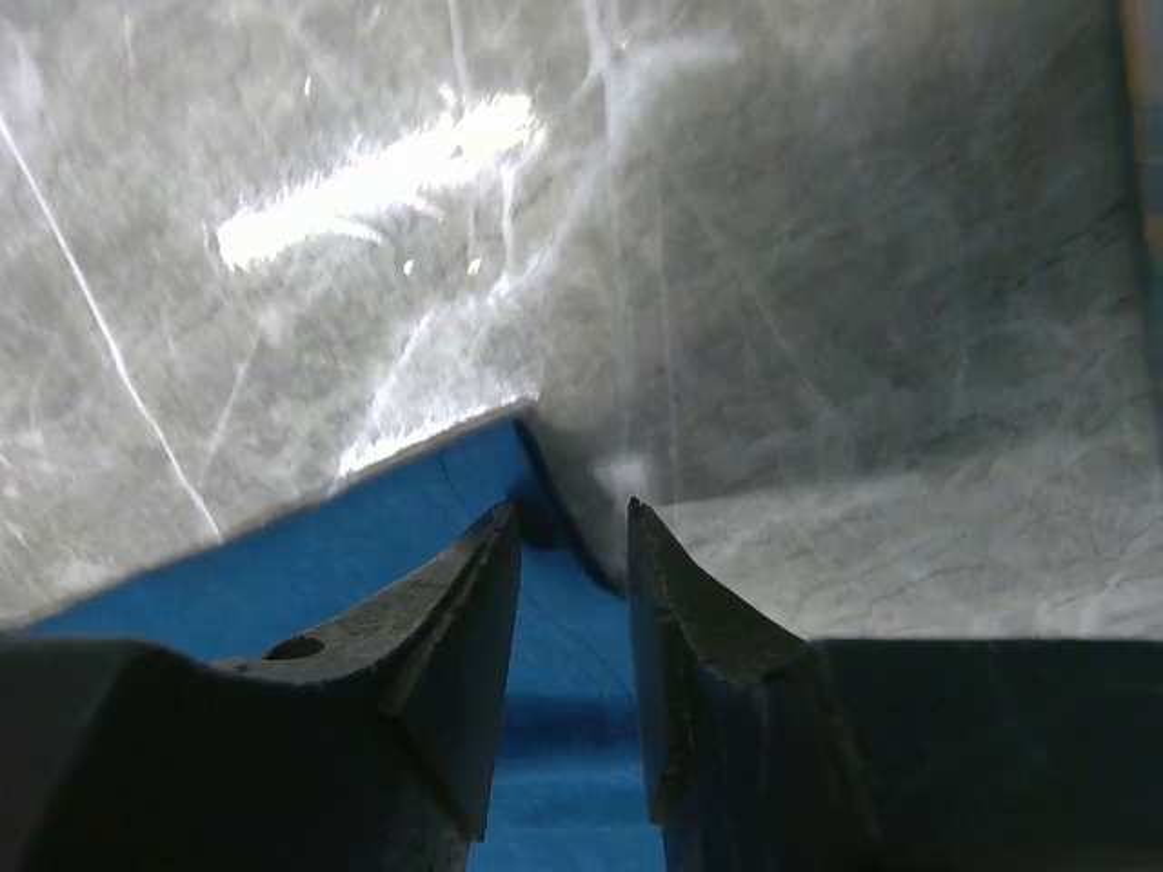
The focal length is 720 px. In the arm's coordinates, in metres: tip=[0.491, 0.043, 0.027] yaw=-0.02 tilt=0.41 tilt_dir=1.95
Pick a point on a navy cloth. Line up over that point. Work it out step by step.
Navy cloth: at (567, 809)
Where the gripper would land: (580, 492)
Gap right in the picture ~ -0.007 m
Gap up in the picture ~ -0.114 m
Picture right, in the arm's axes = (cos(yaw), sin(yaw)) = (cos(-0.02), sin(-0.02)) = (1.000, -0.020)
Picture up, in the arm's axes = (-sin(yaw), cos(yaw)) = (0.020, 1.000)
Move = gap right * picture right + gap up * picture up = -0.007 * (1.000, -0.020) + (-0.114) * (0.020, 1.000) = (-0.009, -0.114) m
Goal = tip + move = (0.491, 0.043) + (-0.009, -0.114) = (0.482, -0.071) m
Distance to move = sqrt((-0.009)**2 + (-0.114)**2) = 0.114 m
Lined up already (within 0.02 m)? 0.114 >= 0.02, so no
